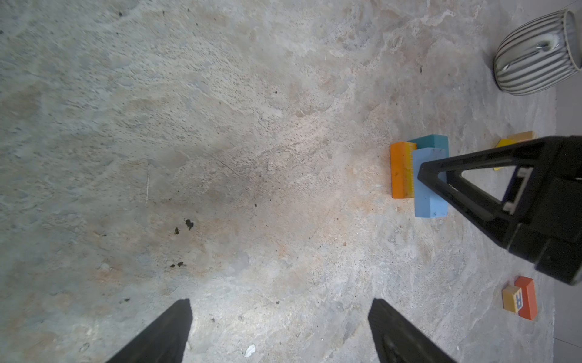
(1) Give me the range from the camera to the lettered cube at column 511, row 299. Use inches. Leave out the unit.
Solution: 12.9
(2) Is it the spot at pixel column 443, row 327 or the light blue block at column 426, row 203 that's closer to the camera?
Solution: light blue block at column 426, row 203
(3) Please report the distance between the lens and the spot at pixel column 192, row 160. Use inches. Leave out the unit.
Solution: 5.7
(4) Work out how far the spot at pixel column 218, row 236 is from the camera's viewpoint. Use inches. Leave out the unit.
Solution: 5.9
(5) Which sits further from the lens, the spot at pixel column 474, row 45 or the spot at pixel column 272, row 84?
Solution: spot at pixel column 474, row 45
